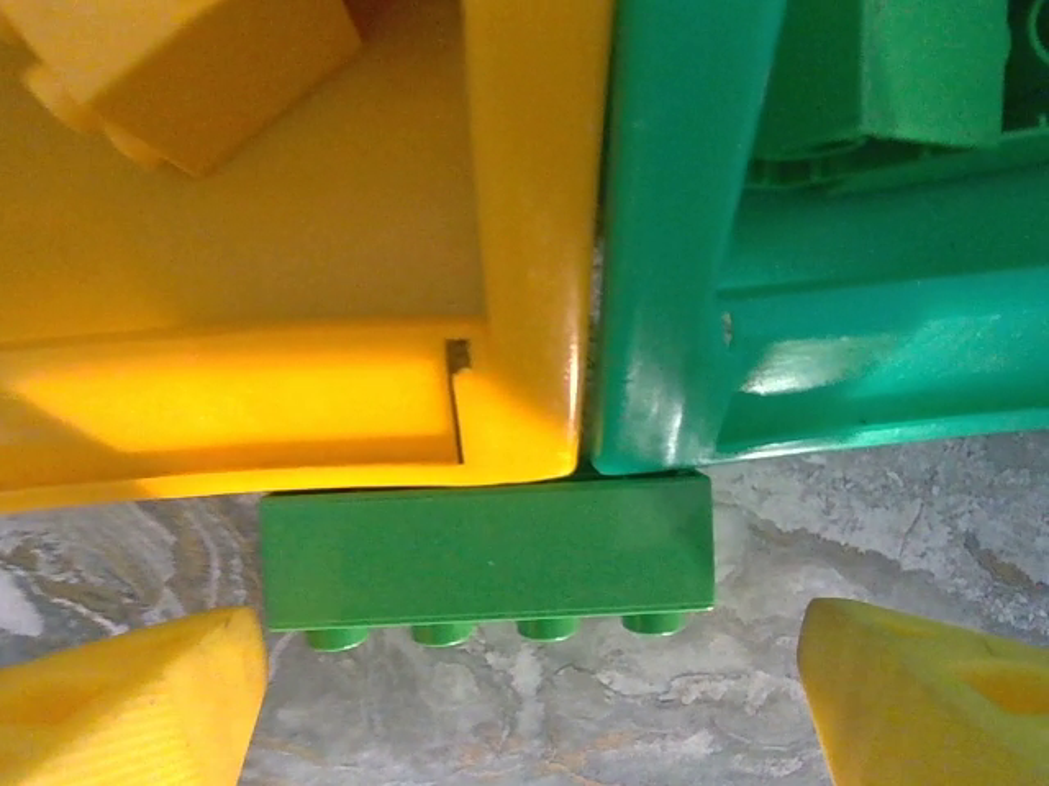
> If a finger tracing straight across the picture must touch the green lego @ 489,554 before the yellow lego @ 197,74, does it start from the left or right?
Right
> Pushing the yellow lego @ 197,74 over toward the green lego @ 489,554: left or right, camera view?
Right
